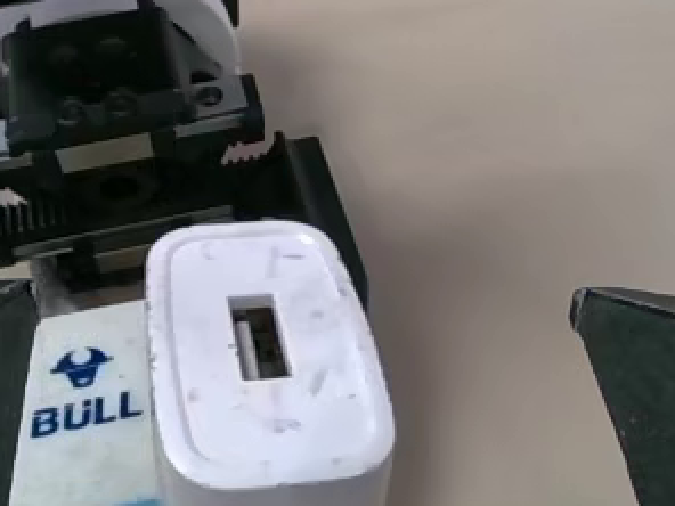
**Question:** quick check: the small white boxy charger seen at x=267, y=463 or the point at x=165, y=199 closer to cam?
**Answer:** small white boxy charger seen at x=267, y=463

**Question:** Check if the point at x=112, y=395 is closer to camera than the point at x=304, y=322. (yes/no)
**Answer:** no

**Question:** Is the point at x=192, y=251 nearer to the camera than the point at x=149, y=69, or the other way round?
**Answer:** point at x=192, y=251

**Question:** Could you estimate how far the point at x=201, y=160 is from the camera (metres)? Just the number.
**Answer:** 0.194

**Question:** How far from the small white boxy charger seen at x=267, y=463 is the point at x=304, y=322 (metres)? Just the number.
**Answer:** 0.022

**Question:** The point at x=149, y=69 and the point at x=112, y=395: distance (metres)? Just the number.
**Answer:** 0.065

